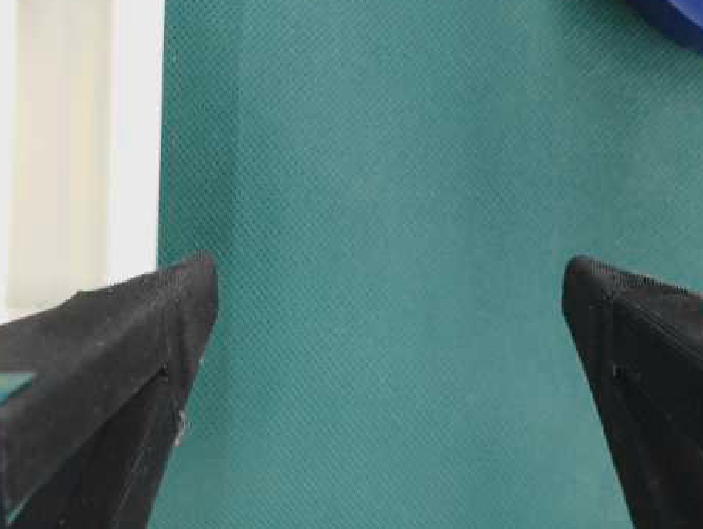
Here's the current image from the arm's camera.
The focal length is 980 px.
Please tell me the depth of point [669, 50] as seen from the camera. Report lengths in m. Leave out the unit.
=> 0.236
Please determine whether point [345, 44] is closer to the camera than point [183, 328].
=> no
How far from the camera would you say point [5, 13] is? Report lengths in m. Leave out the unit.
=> 0.229
